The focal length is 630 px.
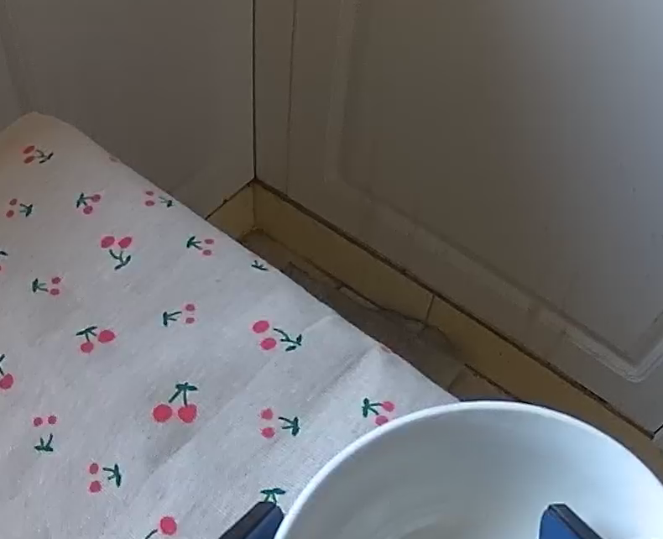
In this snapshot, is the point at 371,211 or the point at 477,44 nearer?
the point at 477,44

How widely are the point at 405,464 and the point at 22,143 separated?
9.40 inches

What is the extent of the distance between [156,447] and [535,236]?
521 mm

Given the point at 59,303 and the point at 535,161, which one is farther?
the point at 535,161

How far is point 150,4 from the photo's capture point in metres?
0.55

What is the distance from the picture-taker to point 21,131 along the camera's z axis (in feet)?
0.91

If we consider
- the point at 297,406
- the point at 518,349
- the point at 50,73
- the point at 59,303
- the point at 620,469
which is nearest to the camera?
the point at 620,469

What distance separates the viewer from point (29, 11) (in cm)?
44.0

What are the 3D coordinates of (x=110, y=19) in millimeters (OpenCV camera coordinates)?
(-206, -232, 518)

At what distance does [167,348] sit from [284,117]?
595 millimetres

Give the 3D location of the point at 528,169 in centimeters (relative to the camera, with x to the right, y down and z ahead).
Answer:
(18.6, -10.1, 58.0)

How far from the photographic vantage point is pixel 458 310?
0.79 meters

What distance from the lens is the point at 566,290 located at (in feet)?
2.12

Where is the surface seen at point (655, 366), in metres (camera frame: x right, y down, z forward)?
(0.353, 0.099, 0.613)

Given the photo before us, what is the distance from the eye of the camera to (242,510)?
177 mm

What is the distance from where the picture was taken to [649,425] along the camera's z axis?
671mm

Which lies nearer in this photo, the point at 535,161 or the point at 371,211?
the point at 535,161

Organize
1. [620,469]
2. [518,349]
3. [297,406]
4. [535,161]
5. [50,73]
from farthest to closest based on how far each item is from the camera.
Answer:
[518,349], [535,161], [50,73], [297,406], [620,469]

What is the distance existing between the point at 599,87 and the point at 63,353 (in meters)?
0.45

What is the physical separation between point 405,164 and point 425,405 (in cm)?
51.3

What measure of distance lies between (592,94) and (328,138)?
1.111 ft

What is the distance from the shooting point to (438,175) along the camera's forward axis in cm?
66.4

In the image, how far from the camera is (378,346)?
8.59 inches
